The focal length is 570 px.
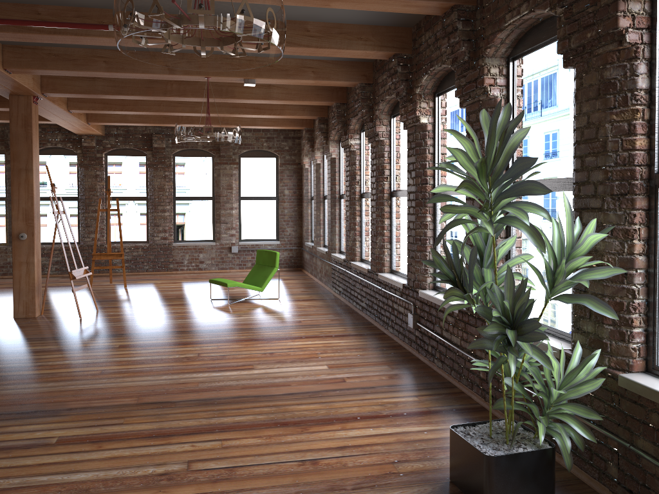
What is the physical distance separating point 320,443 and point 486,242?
170 cm

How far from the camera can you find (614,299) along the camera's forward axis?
10.0 ft

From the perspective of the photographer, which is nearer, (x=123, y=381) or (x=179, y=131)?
(x=123, y=381)

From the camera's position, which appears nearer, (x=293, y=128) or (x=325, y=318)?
(x=325, y=318)

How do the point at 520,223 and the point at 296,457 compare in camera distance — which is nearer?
the point at 520,223

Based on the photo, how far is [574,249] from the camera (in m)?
2.74

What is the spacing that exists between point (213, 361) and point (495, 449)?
3411mm

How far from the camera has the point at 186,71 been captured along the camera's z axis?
684 cm

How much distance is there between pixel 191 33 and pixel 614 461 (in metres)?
3.22

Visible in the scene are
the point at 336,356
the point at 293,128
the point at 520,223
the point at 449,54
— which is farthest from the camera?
the point at 293,128

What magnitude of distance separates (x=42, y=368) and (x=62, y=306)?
362cm

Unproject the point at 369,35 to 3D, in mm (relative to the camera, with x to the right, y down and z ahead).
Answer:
(401, -1875, 5776)

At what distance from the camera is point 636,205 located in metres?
2.96

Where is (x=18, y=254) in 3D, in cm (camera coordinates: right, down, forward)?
(-430, 47, 788)

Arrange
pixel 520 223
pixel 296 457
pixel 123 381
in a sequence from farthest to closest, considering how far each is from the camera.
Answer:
pixel 123 381 > pixel 296 457 > pixel 520 223

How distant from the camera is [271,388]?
4890 millimetres

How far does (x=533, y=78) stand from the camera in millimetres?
4100

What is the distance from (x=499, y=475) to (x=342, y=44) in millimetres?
4244

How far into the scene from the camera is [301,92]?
8602 millimetres

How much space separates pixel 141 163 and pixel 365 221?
21.9ft

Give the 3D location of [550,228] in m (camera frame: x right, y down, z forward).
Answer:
(1.50, 0.05, 3.86)

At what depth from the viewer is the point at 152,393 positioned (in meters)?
4.75

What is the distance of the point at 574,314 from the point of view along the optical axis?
11.0 ft
